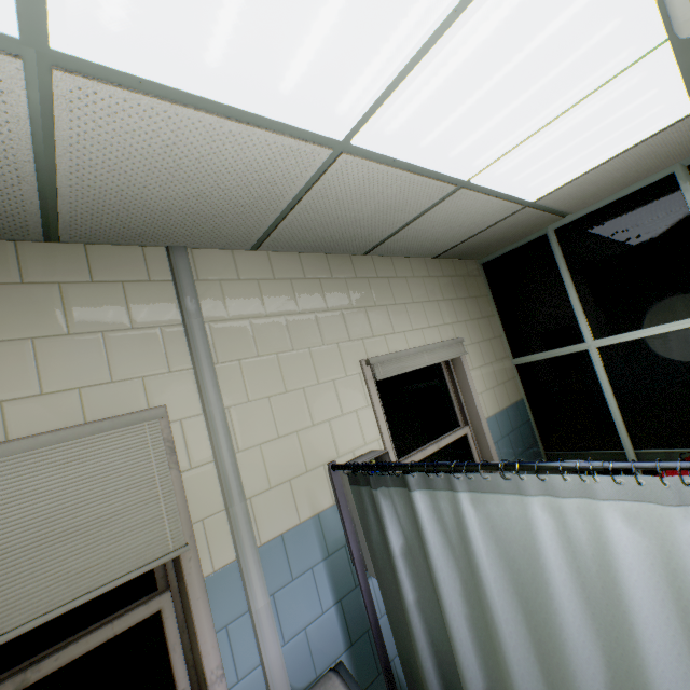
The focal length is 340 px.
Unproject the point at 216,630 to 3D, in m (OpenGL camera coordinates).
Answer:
(-0.60, -1.33, -1.61)

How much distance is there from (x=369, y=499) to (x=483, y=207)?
86.8 inches

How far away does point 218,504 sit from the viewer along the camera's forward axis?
1.76m

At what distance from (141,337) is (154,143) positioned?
925 millimetres

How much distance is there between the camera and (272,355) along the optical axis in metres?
2.16

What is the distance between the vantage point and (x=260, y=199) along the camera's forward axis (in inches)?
67.5

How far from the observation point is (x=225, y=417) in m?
1.84

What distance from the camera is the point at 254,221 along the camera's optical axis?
1896 millimetres

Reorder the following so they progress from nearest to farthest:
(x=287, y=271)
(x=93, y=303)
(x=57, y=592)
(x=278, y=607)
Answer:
(x=57, y=592), (x=93, y=303), (x=278, y=607), (x=287, y=271)

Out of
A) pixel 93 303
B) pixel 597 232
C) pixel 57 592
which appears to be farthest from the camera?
pixel 597 232

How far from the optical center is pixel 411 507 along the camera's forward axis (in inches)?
58.7

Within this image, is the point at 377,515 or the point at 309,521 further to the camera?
the point at 309,521

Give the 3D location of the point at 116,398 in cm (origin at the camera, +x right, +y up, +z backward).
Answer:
(-107, -25, -161)

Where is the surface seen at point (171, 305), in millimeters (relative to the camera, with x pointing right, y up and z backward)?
(-938, 213, -1870)

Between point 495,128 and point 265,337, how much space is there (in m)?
1.66

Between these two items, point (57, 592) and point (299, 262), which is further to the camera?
point (299, 262)

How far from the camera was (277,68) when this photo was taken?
1.07 meters

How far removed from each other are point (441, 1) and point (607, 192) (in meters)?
2.87

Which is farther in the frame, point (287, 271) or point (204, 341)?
point (287, 271)

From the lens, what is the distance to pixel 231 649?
5.35 feet

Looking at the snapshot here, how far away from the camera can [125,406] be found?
5.33 ft

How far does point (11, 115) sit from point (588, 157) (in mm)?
2901

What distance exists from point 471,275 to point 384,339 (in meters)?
1.79
